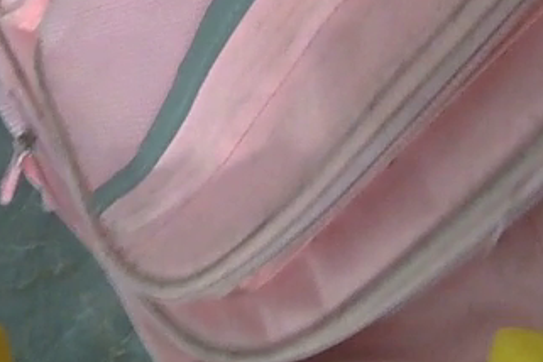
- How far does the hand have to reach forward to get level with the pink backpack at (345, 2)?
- 3.3 in.
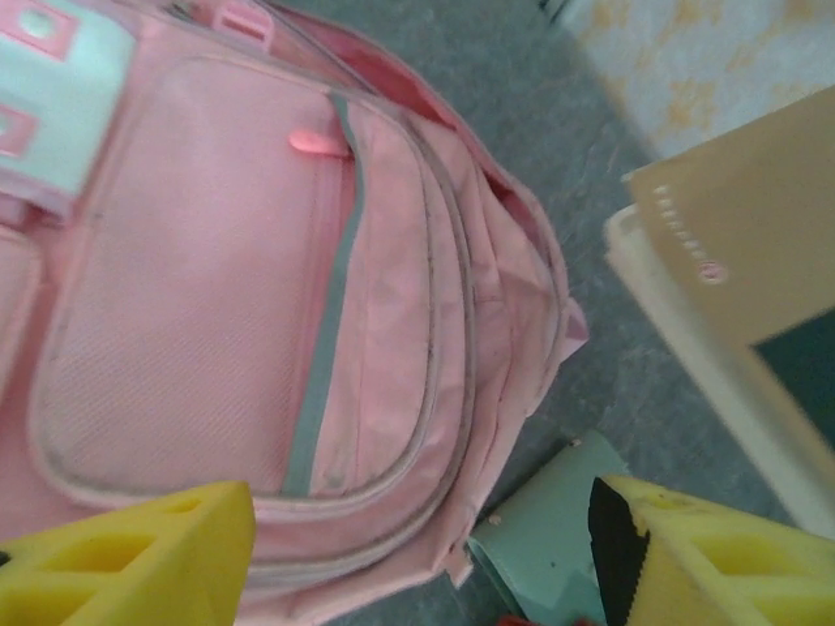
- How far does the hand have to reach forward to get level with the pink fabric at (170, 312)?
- 4.3 in.
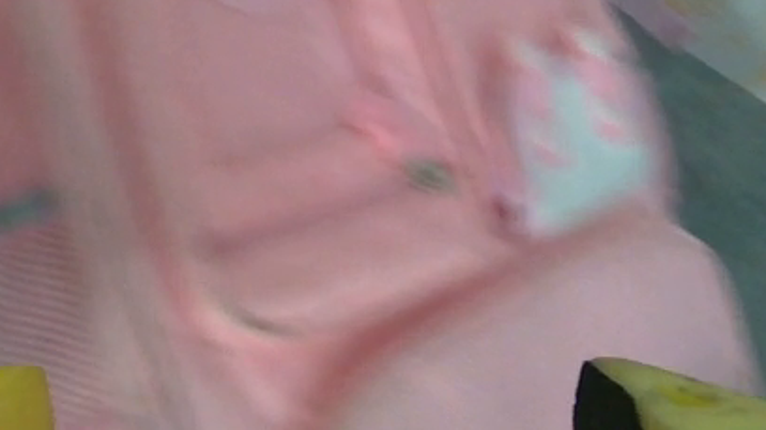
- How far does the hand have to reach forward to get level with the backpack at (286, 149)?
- 5.9 in.
